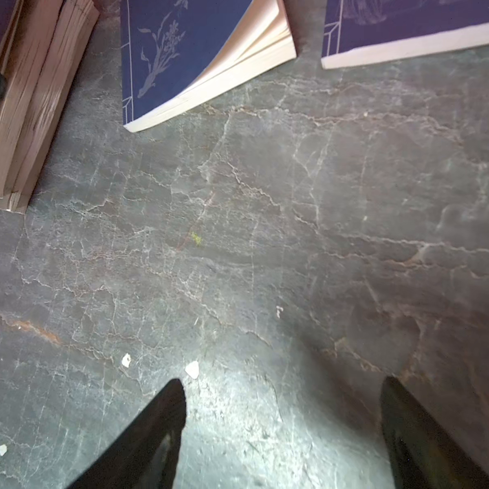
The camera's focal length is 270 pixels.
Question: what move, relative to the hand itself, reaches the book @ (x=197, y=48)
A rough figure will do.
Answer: 55 mm left, 113 mm up and 147 mm forward.

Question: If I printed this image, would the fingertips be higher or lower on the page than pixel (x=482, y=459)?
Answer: Higher.

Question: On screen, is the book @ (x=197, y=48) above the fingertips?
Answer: Yes.

